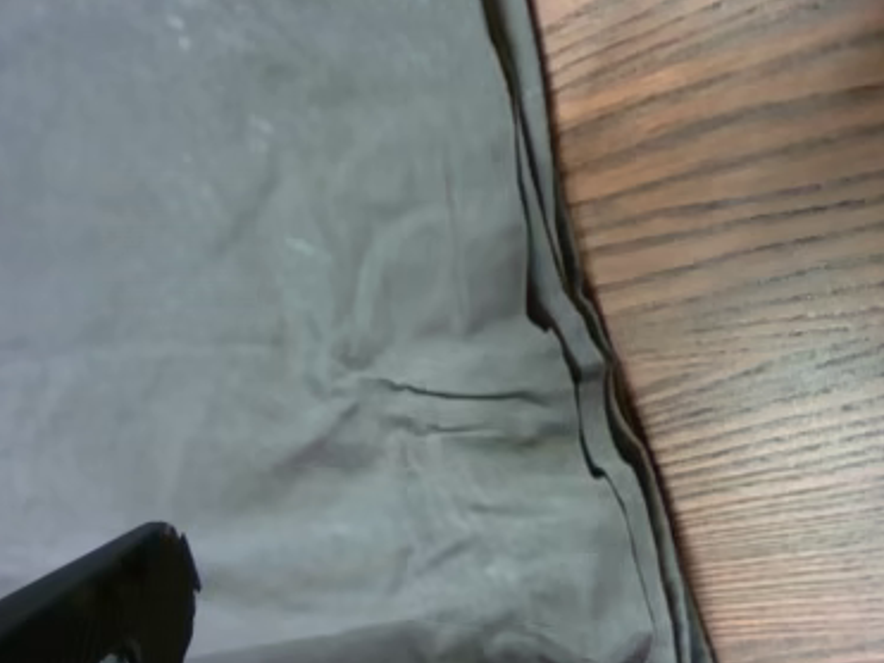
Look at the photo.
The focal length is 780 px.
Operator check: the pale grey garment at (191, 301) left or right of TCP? left
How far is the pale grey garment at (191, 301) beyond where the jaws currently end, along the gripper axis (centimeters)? 13.9
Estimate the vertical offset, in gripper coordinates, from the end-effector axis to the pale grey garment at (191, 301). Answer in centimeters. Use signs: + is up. -3.2
